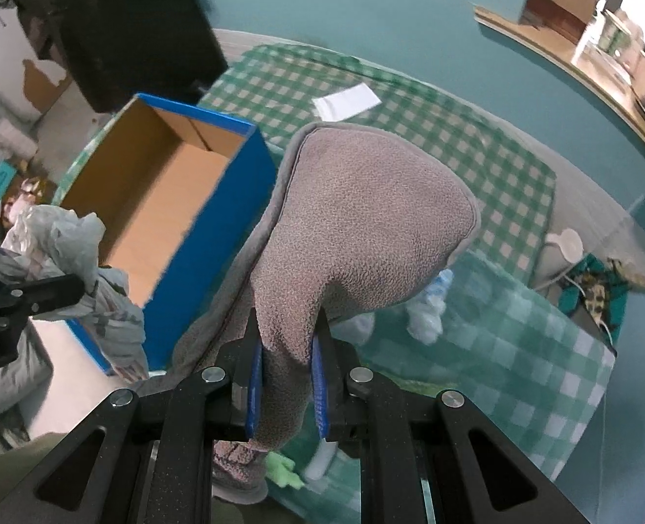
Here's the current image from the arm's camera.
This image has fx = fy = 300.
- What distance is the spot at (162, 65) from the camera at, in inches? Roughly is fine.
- 34 in.
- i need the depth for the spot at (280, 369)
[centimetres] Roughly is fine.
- 10 cm.
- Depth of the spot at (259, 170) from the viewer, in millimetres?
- 335 mm.
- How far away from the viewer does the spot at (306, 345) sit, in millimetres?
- 102 mm.
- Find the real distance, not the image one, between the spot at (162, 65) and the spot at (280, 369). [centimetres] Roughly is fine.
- 124 cm.
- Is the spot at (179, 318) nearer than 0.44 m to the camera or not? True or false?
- True.
